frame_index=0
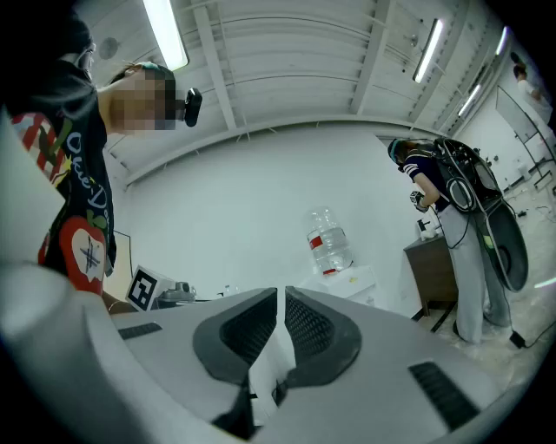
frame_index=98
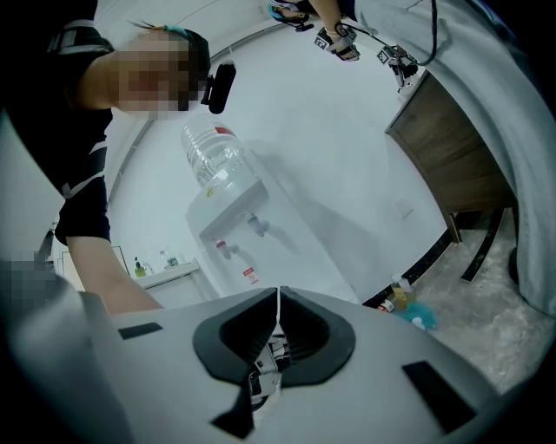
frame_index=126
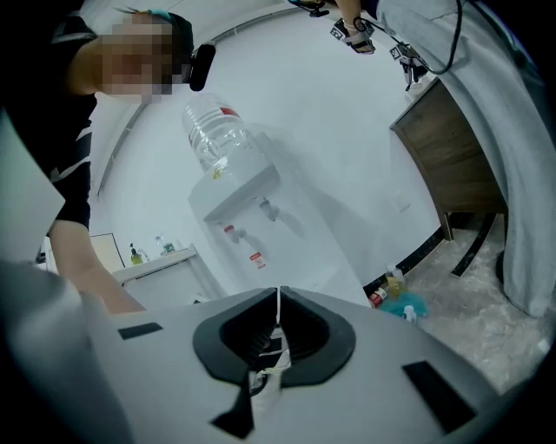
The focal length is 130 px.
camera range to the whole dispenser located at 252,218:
339 millimetres
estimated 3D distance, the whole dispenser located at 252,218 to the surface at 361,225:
517 millimetres
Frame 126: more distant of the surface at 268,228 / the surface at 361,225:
The surface at 361,225
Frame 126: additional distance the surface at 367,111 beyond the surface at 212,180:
184 millimetres
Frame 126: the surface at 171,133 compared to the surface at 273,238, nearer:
The surface at 273,238
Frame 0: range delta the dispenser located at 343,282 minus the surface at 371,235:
-405 millimetres
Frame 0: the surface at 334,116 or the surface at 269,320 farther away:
The surface at 334,116
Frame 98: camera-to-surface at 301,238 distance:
280 millimetres
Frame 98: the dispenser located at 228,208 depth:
322 millimetres
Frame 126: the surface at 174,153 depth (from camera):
735 millimetres
